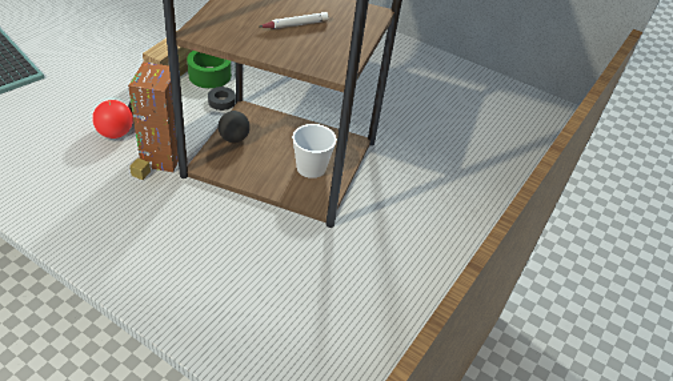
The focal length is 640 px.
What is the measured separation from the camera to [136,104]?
1.17 m

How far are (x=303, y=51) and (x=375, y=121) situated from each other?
1.096ft

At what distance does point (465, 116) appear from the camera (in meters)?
1.51

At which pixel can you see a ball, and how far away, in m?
(233, 127), 1.296 m

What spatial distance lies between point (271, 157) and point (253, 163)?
0.04 m

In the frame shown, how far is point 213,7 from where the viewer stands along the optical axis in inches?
44.74

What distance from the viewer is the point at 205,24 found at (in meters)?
1.09

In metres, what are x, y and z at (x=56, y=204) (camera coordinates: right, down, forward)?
(-0.533, 0.026, 1.188)

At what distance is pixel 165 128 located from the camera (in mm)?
1202

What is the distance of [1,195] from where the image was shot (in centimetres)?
119.0

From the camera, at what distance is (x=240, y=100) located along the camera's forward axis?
1.44 m

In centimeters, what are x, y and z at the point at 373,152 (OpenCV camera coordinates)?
(7.8, -8.1, 138.8)

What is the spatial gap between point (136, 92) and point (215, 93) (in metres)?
0.32

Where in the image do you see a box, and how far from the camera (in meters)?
(153, 116), 1.185 meters

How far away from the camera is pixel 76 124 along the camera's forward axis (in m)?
1.35
